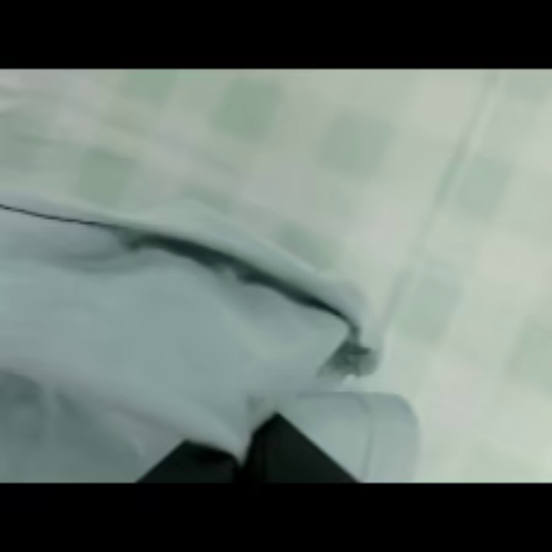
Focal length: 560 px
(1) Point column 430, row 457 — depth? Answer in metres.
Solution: 0.348 m.
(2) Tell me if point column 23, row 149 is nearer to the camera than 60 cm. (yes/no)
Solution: Yes.
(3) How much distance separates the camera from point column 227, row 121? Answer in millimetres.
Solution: 404 mm.
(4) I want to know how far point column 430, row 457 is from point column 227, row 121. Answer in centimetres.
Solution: 26.4 cm.
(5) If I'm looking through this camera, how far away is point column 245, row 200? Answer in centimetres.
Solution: 39.4 cm.
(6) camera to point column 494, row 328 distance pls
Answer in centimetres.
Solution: 34.9 cm.
